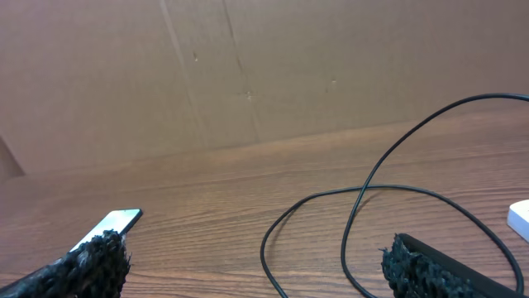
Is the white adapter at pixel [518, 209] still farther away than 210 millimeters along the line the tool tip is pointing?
no

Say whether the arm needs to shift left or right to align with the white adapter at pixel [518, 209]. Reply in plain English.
Relative to my fingers, the white adapter at pixel [518, 209] is on my right.

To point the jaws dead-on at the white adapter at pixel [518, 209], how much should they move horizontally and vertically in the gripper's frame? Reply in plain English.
Aligning the claw with the white adapter at pixel [518, 209] in the gripper frame takes 265 millimeters to the right and 102 millimeters down.

